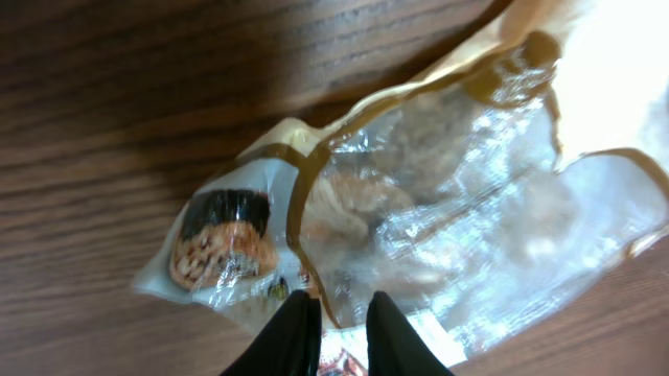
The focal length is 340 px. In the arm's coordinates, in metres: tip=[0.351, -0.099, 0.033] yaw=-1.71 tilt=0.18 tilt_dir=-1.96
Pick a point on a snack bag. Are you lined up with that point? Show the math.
Snack bag: at (465, 200)
Where the gripper would land: (319, 248)
Offset right in the image ~ 0.056 m
Offset up in the image ~ 0.011 m
Image right, in the arm's axes = (cos(yaw), sin(yaw)) = (cos(-1.71), sin(-1.71)) = (-0.139, -0.990)
Image up, in the arm's axes = (-sin(yaw), cos(yaw)) = (0.990, -0.139)
Move = offset right * image right + offset up * image up = 0.056 * (-0.139, -0.990) + 0.011 * (0.990, -0.139) = (0.003, -0.057) m
Goal = tip + move = (0.351, -0.099) + (0.003, -0.057) = (0.354, -0.156) m
Distance to move = sqrt(0.003**2 + (-0.057)**2) = 0.057 m
Lined up (within 0.02 m)? 0.057 >= 0.02, so no
